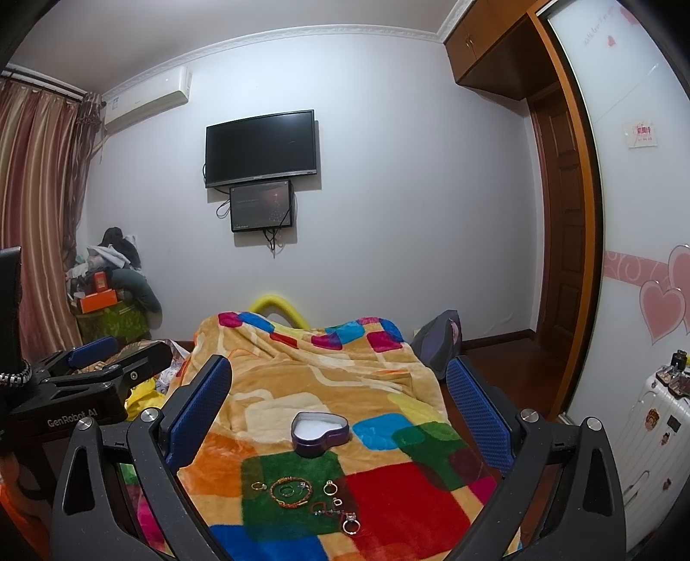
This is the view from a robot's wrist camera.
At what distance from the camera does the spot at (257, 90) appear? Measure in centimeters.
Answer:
142 centimetres
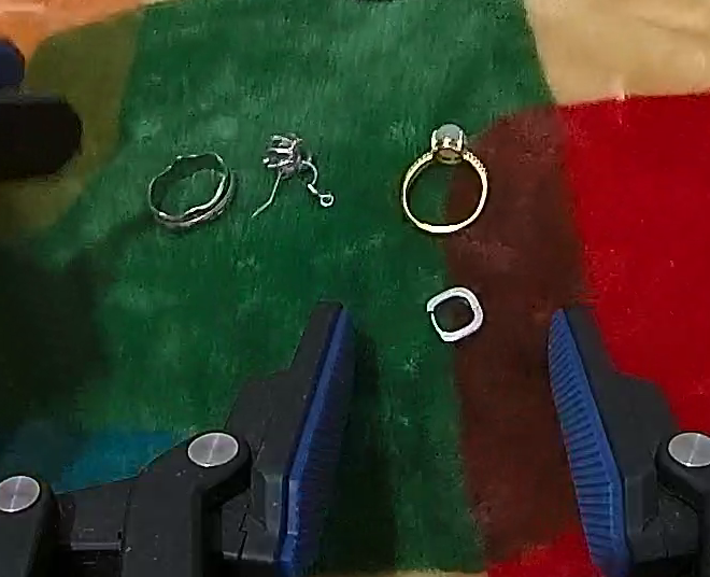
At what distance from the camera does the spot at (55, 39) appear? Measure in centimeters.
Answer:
19 centimetres
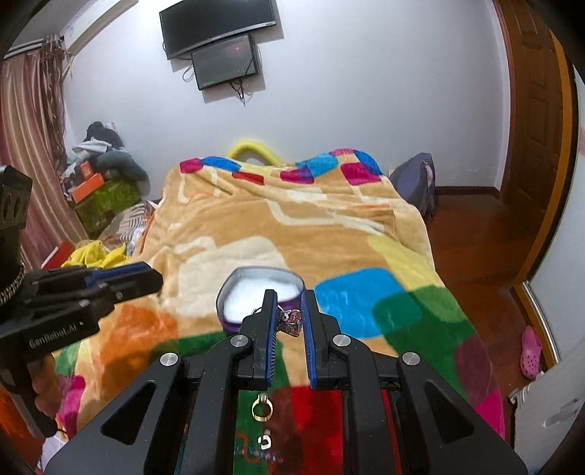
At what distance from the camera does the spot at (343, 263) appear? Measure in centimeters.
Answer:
30 centimetres
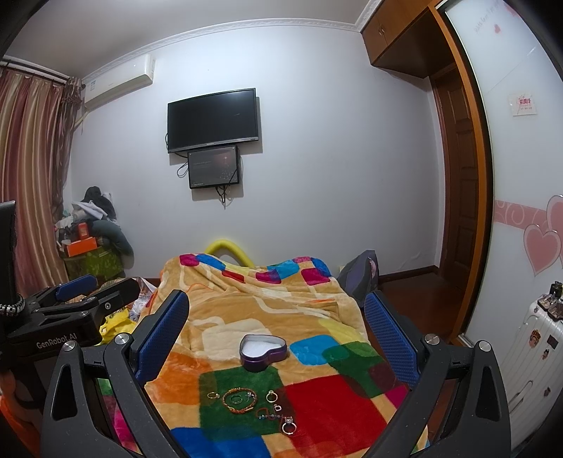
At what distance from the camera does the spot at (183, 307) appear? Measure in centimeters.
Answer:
11 centimetres
